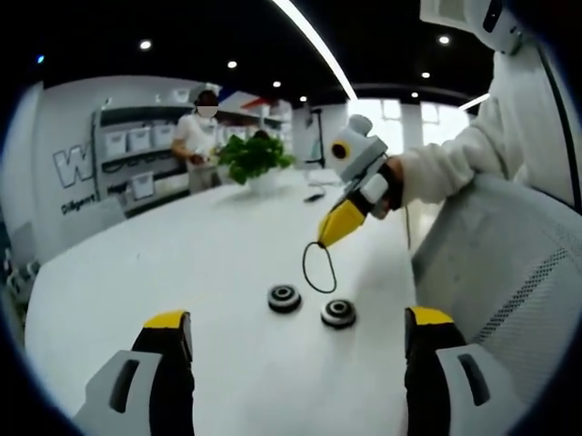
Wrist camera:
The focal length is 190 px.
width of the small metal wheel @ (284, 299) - 1.7 in
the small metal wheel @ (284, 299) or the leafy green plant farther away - the leafy green plant
